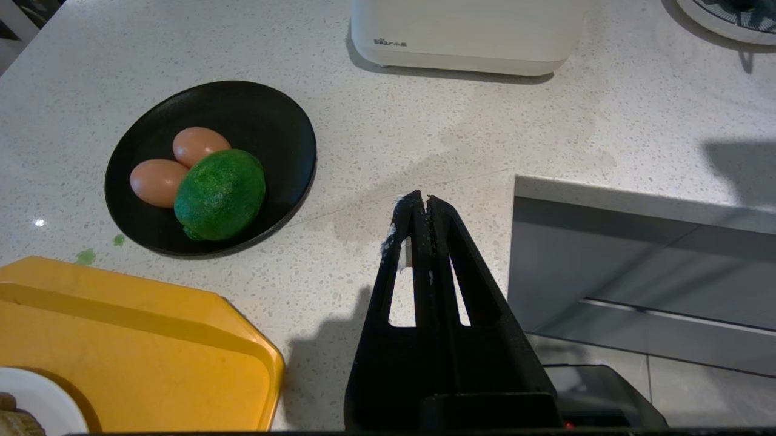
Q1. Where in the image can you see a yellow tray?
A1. (x=122, y=339)

